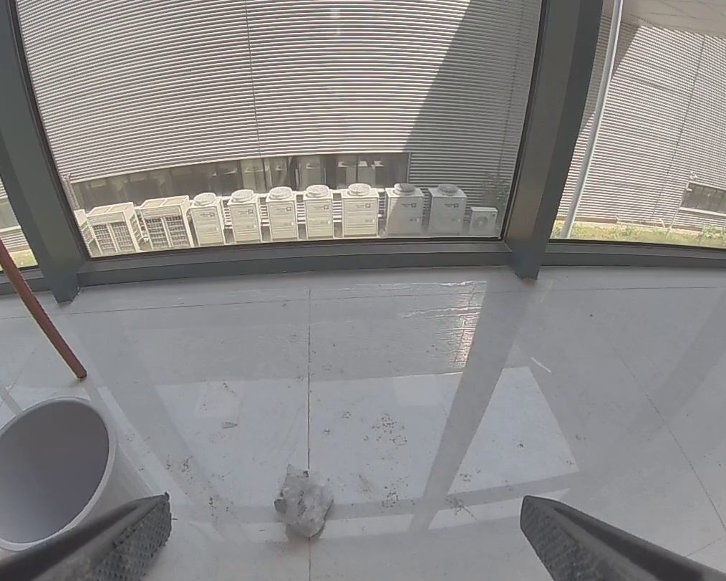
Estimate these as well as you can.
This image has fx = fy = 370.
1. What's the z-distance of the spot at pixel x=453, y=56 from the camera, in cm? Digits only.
78.5
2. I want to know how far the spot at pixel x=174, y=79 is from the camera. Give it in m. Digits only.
0.734
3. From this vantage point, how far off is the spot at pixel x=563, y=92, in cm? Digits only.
72.7
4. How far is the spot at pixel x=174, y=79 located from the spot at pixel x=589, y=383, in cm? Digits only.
113.7
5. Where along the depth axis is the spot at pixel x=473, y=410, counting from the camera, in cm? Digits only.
65.6
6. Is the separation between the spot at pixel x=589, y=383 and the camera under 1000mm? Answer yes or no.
yes
